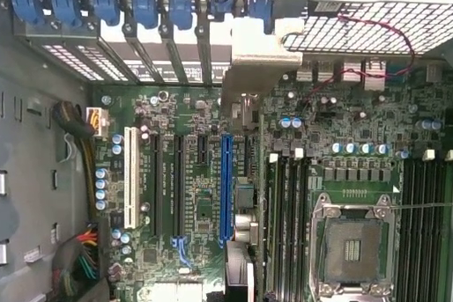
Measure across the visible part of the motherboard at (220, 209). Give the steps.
True size ≈ 31.7 cm
Endpoints: (96, 205), (449, 218)
Size in pixels = sqrt((449 - 96)^2 + (218 - 205)^2) = 353 px
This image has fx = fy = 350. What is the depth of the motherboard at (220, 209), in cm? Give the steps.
Depth = focal length * true size / size in pixels = 350 * 31.7 / 353 = 31.4 cm
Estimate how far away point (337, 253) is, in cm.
31.3
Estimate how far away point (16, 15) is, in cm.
18.9
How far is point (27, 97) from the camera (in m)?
0.21
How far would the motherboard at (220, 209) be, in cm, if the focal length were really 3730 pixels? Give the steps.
Depth = focal length * true size / size in pixels = 3730 * 31.7 / 353 = 335.0 cm
